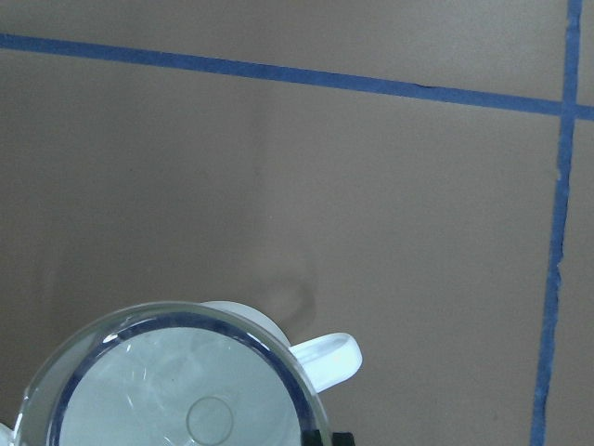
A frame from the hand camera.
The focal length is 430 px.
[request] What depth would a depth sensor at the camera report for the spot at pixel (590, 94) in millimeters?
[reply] 282
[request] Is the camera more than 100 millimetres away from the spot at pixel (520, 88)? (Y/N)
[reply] Y
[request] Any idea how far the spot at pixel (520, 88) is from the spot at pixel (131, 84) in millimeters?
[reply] 252
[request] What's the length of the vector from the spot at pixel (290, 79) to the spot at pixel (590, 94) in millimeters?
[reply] 198
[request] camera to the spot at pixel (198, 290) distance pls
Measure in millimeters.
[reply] 270
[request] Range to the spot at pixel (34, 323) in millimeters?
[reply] 268
